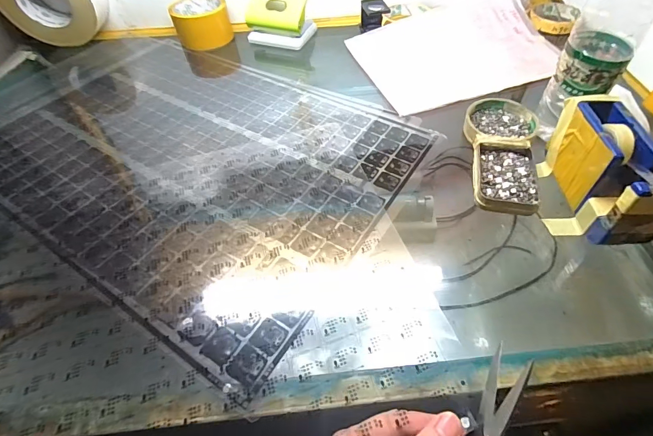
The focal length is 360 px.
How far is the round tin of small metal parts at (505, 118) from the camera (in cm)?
44.2
